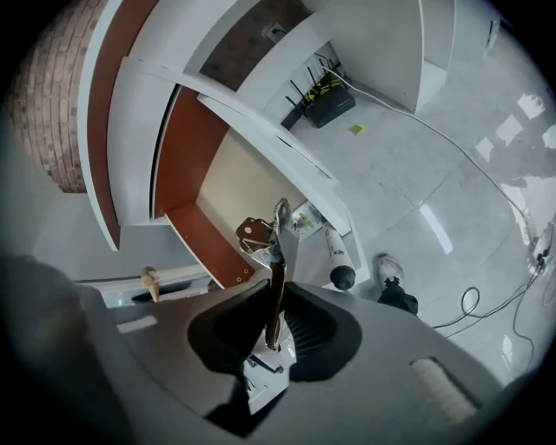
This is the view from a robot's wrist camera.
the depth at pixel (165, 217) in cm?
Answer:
27.2
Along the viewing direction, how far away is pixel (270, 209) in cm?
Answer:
25.8
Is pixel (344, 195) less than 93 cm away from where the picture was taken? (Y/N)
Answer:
Y
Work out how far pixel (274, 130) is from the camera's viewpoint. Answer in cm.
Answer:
23.2
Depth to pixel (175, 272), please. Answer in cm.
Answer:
27.5
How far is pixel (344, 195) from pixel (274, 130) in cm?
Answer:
44.5
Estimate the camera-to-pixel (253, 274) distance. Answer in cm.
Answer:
33.5
